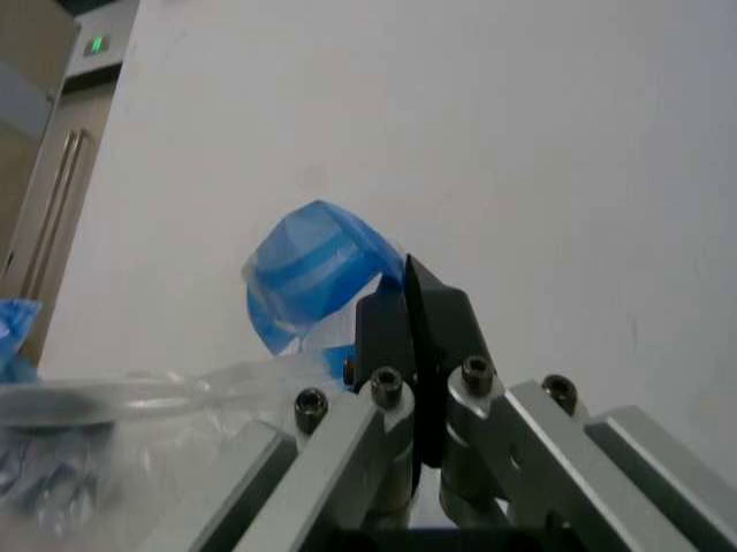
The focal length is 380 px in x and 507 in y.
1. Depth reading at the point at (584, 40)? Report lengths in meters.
Roughly 0.380 m from the viewpoint.
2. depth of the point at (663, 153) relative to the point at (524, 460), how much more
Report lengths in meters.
The point at (663, 153) is 0.265 m farther back.
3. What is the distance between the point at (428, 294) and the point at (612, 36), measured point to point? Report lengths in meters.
0.387 m or so.
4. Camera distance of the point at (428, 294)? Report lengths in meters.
Estimated at 0.116 m.
